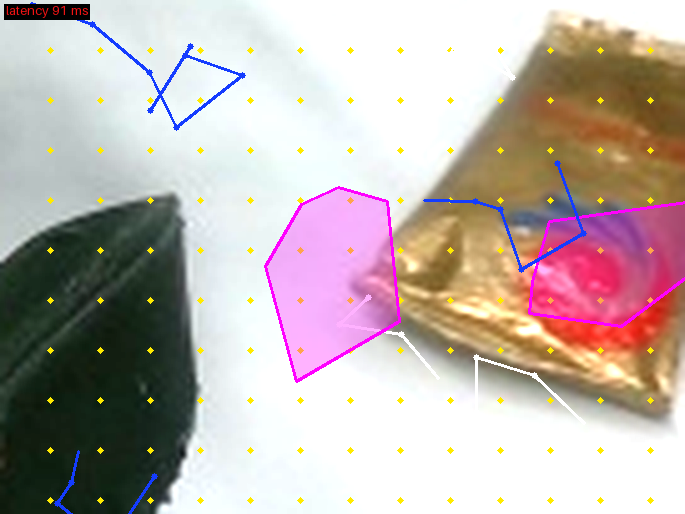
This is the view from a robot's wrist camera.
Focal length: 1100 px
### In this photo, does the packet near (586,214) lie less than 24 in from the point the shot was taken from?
yes

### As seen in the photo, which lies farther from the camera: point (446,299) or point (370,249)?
point (370,249)

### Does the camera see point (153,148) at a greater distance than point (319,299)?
yes

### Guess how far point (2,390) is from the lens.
2.8 in

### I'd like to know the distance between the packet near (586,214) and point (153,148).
6.5 in

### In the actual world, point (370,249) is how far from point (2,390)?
11.5 in

